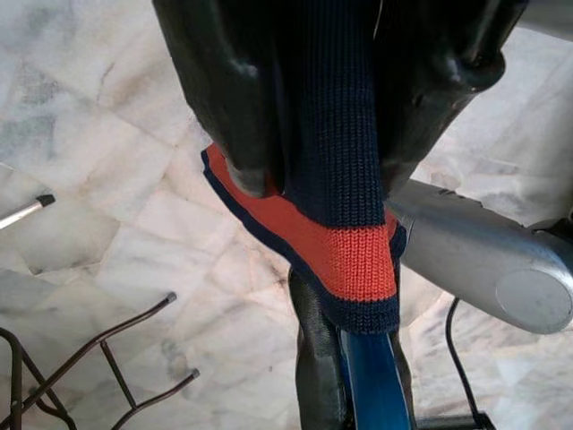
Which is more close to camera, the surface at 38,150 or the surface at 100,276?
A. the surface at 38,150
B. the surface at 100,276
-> A
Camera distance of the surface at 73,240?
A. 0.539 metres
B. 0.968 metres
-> B
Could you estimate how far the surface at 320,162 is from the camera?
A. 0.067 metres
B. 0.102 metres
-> A
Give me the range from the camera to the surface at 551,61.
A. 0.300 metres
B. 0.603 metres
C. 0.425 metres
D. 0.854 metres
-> D
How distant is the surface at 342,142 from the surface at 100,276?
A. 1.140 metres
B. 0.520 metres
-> A
